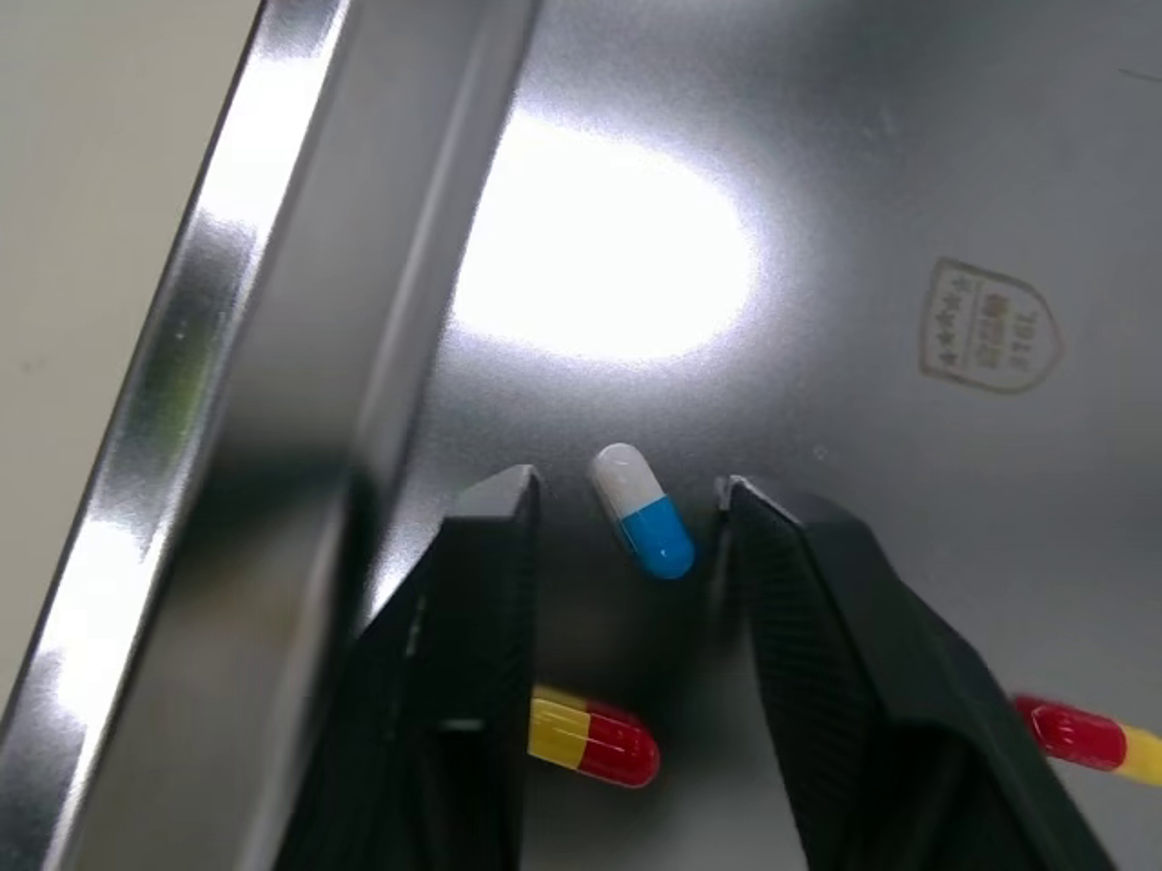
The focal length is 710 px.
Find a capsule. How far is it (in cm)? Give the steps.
Location: (643, 512)
Edge pixels: (606, 449), (680, 576)
Span in pixels = √((680 − 606)² + (576 − 449)²) = 147 px
Real span ≈ 2.2 cm
Distance = focal length × real span ÷ span in pixels = 710 × 2.2 ÷ 147 = 10.6 cm
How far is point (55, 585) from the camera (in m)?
0.08
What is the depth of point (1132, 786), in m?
0.11
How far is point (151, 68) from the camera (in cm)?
11.1
